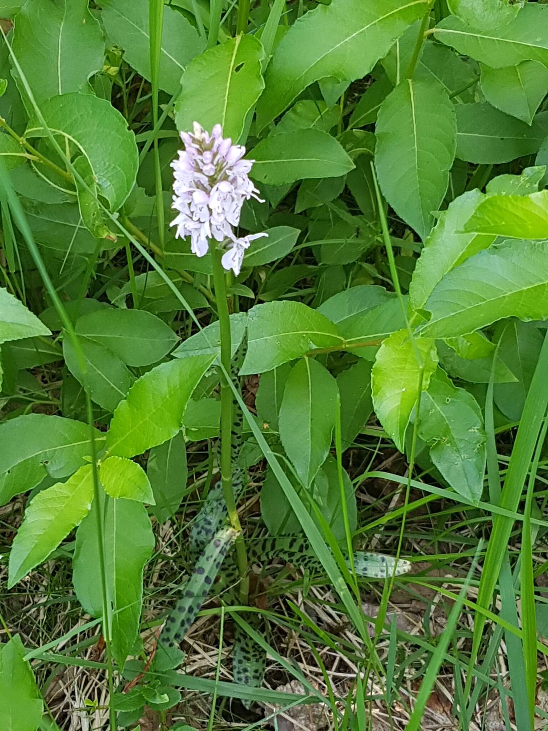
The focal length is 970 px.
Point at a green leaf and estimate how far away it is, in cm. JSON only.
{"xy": [117, 568], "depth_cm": 43.1}
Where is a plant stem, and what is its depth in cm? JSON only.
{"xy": [229, 419], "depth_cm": 43.7}
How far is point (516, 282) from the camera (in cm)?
40.5
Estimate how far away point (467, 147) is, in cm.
51.8
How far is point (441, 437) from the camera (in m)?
0.46
